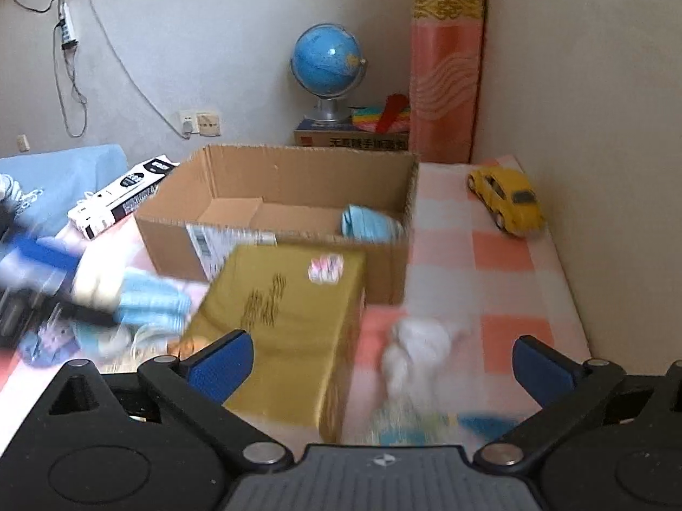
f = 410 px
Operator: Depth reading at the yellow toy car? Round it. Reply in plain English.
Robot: It's roughly 39 centimetres from the lens.
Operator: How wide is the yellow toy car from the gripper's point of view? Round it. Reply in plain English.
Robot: Best guess: 5 centimetres.
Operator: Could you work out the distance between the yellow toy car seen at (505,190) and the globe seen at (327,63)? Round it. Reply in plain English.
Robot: The distance is about 79 centimetres.
